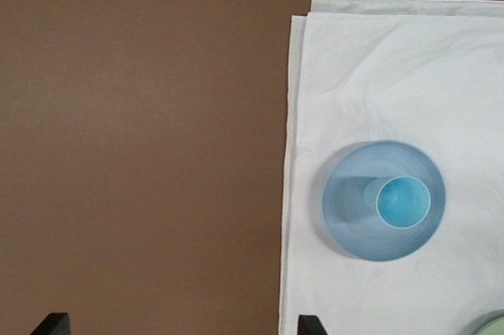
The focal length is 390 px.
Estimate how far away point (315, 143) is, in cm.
62.7
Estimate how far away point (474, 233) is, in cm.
63.7
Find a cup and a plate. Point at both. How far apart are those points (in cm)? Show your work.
Cup: pixel (403, 200), depth: about 60.0 cm
Plate: pixel (351, 230), depth: about 63.6 cm
Difference across the image: about 8.5 cm
Depth difference = 63.6 - 60.0 = 3.6 cm
Straight-line distance = sqrt(difference across the image^2 + depth difference^2) = sqrt(8.5^2 + 3.6^2) = 9.2 cm
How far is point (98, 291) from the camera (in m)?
0.683
